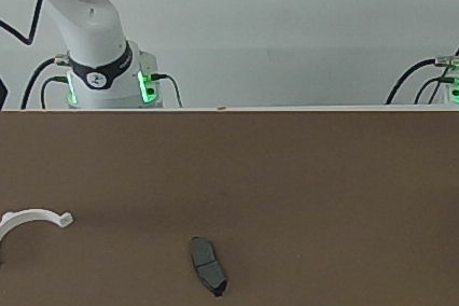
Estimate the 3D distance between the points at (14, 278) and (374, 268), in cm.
55.7
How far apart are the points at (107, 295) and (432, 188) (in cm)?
56.6
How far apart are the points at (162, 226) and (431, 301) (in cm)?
44.9
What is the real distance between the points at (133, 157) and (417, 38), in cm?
105.4
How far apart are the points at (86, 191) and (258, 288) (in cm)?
35.6
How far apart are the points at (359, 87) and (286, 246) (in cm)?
110.0
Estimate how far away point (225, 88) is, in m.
2.02
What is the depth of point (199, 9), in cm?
177.6
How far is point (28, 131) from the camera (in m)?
1.21
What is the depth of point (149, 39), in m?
1.85
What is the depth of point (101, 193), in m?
1.12
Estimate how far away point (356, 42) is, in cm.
190.8
